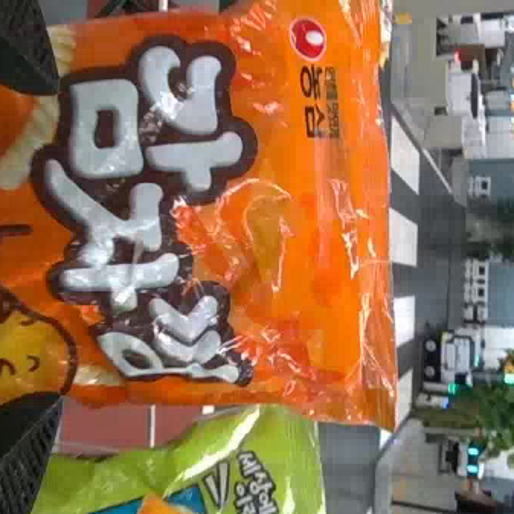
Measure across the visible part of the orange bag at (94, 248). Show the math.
Real size ≈ 13.4 cm
Opposite edges: (86, 23), (100, 404)
Size in pixels = sqrt((100 - 86)^2 + (404 - 23)^2) = 381 px
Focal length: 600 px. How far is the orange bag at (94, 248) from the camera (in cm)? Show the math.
Depth = focal length * real size / size in pixels = 600 * 13.4 / 381 = 21.1 cm
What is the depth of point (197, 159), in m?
0.193
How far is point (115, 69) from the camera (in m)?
0.191
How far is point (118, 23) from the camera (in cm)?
19.9
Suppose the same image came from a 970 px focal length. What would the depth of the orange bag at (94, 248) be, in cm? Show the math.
Depth = focal length * real size / size in pixels = 970 * 13.4 / 381 = 34.1 cm
